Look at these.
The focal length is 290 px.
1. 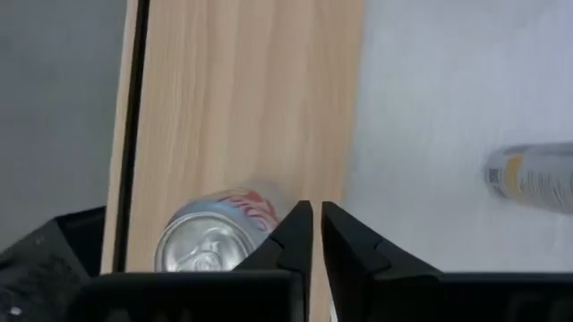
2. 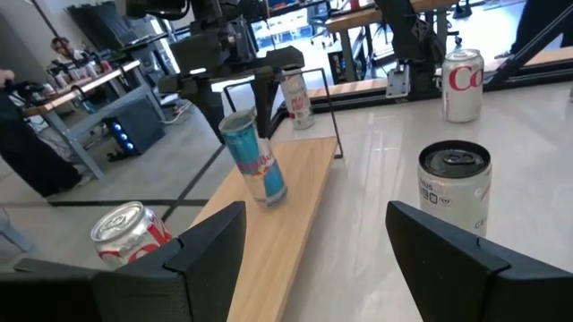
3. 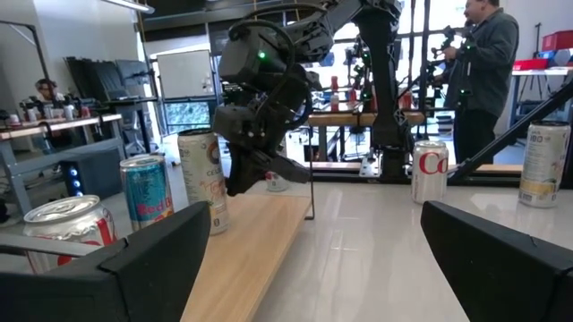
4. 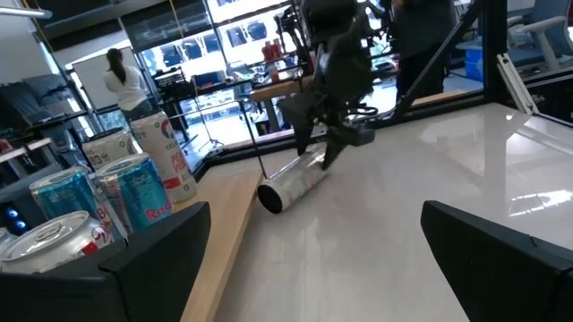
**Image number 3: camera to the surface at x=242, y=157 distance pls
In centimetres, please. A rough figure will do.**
I'd say 42 centimetres.

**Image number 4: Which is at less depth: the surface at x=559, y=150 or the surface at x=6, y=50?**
It's the surface at x=559, y=150.

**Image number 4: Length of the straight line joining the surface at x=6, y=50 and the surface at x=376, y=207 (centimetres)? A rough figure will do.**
Somewhere around 529 centimetres.

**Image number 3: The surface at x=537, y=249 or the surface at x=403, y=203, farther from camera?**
The more distant is the surface at x=403, y=203.

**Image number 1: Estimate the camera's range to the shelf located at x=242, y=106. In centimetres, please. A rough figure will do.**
About 26 centimetres.

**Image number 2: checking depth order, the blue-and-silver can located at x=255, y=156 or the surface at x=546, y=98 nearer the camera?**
It looks like the blue-and-silver can located at x=255, y=156 is nearer.

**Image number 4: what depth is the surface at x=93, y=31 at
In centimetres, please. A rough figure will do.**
Roughly 402 centimetres from the viewpoint.

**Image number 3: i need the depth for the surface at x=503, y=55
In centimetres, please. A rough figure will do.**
That's 171 centimetres.

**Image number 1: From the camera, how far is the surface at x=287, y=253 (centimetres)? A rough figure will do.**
I'd estimate 7 centimetres.

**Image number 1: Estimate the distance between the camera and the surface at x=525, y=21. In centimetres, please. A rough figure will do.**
Approximately 30 centimetres.

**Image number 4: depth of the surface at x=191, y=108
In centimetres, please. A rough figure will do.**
The depth is 395 centimetres.

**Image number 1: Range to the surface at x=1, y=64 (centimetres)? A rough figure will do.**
125 centimetres from the camera.

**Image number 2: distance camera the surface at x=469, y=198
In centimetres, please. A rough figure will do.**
I'd say 23 centimetres.

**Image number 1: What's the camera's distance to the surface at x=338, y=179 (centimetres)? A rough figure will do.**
About 25 centimetres.

